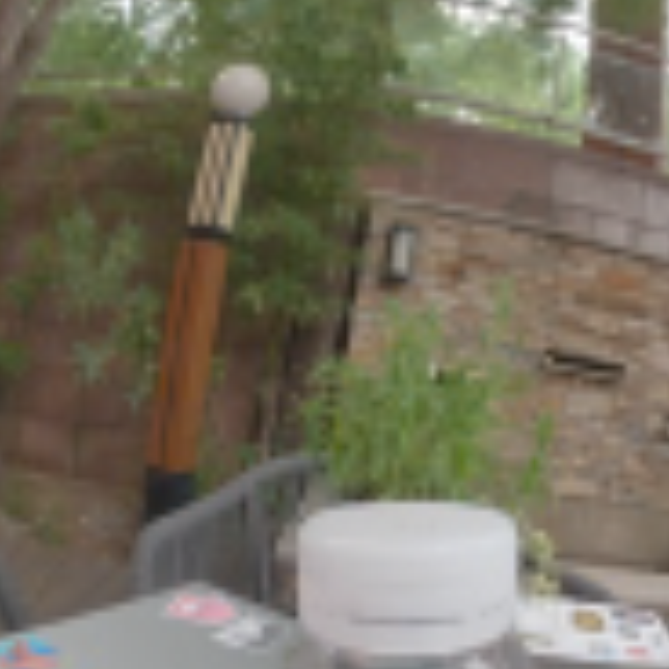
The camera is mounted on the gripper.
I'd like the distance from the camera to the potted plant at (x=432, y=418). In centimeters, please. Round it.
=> 50
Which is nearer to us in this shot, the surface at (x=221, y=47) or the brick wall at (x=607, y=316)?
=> surface at (x=221, y=47)
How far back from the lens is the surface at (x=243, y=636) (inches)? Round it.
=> 17
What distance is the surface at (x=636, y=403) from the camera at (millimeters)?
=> 3260
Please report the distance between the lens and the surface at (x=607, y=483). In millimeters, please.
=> 3257
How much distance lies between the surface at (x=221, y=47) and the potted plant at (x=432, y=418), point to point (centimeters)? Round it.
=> 280
